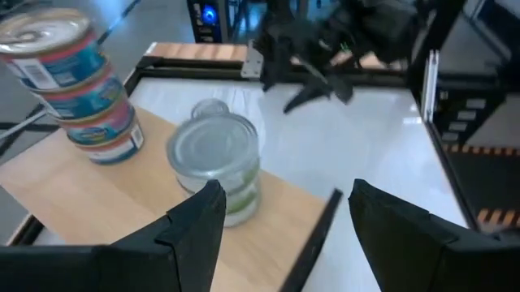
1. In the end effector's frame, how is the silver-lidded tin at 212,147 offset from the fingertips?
Left by 56 millimeters, down by 24 millimeters and forward by 127 millimeters
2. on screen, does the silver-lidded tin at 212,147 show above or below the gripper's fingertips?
Above
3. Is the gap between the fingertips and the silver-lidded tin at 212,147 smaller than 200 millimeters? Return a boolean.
True
